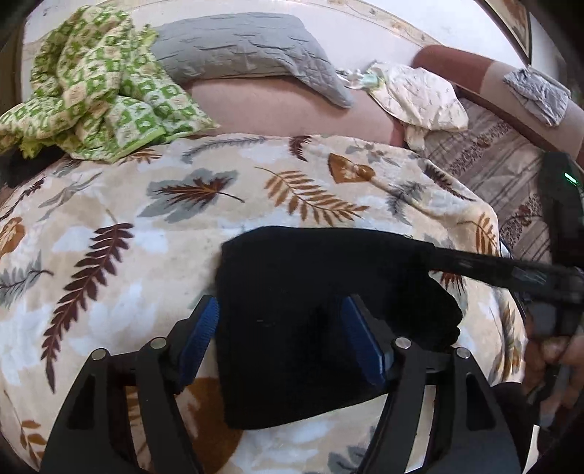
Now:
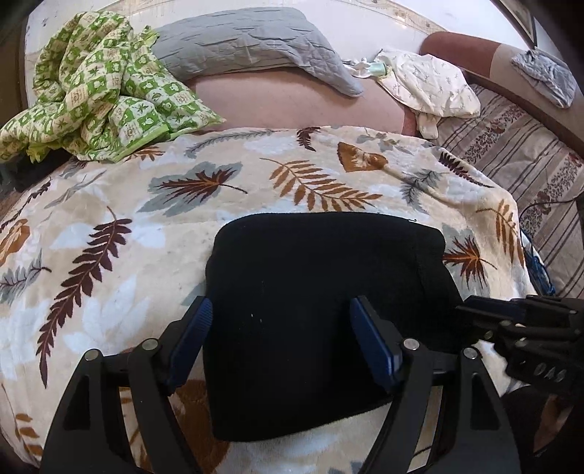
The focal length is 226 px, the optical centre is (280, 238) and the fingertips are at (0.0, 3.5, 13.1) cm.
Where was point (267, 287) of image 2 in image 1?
[274, 293]
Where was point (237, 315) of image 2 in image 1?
[244, 318]
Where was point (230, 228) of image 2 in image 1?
[238, 240]
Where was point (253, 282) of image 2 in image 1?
[262, 289]
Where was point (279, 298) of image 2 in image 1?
[285, 303]
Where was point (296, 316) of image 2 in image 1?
[300, 318]
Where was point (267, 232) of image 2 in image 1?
[271, 244]
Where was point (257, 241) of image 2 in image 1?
[263, 252]
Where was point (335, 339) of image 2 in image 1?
[334, 337]
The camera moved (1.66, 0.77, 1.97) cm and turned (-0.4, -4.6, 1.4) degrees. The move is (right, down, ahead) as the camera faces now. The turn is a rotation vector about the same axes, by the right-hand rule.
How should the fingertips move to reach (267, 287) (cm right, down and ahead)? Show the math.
Match in image 1: (274, 293)
Lens distortion: small
With the camera's turn undone = (274, 293) rotated by (0.4, 4.6, -1.4) degrees = (293, 291)
Shift in x = 293 − 267 = 26 px
Pixels from centre = 293 − 280 = 13 px
Depth = (focal length × move right − pixels from centre × move ahead) ÷ shift = (226 × 1.66 − 13 × 1.97) ÷ 26 = (375.16 − 25.61) ÷ 26 = 349.55 ÷ 26 = 13.4 cm
Right of the camera = (x − centre x) × depth ÷ focal length = (267 − 280) × 13.4 ÷ 226 = -0.8 cm
Down from the camera = (y − centre y) × depth ÷ focal length = (287 − 238) × 13.4 ÷ 226 = 2.9 cm
Offset = (right, down, depth) − fingertips = (-0.8, 2.9, 13.4) − (0.0, 3.5, 13.1) = (-0.8, -0.6, 0.3) cm
Between the fingers? yes
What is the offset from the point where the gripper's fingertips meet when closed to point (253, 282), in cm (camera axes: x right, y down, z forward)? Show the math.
Match in image 1: (262, 289)
Lens distortion: small
With the camera's turn undone = (262, 289) rotated by (0.4, 4.6, -1.4) degrees = (281, 287)
Shift in x = 281 − 253 = 28 px
Pixels from centre = 281 − 280 = 1 px
Depth = (focal length × move right − pixels from centre × move ahead) ÷ shift = (226 × 1.66 − 1 × 1.97) ÷ 28 = (375.16 − 1.97) ÷ 28 = 373.19 ÷ 28 = 13.3 cm
Right of the camera = (x − centre x) × depth ÷ focal length = (253 − 280) × 13.3 ÷ 226 = -1.6 cm
Down from the camera = (y − centre y) × depth ÷ focal length = (282 − 238) × 13.3 ÷ 226 = 2.6 cm
Offset = (right, down, depth) − fingertips = (-1.6, 2.6, 13.3) − (0.0, 3.5, 13.1) = (-1.6, -0.9, 0.2) cm
Between the fingers? yes
